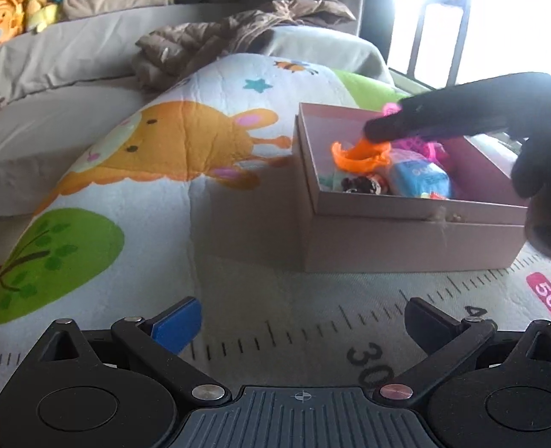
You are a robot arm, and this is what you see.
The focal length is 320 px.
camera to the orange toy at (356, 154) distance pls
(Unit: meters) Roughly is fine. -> 0.28 meters
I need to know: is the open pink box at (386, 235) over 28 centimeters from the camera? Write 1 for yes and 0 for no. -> 0
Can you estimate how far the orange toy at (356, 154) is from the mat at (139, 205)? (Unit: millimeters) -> 209 millimeters
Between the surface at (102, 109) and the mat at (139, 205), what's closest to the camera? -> the mat at (139, 205)
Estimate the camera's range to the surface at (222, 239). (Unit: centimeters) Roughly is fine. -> 26 centimeters
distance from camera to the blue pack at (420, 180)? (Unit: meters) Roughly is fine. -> 0.26 meters
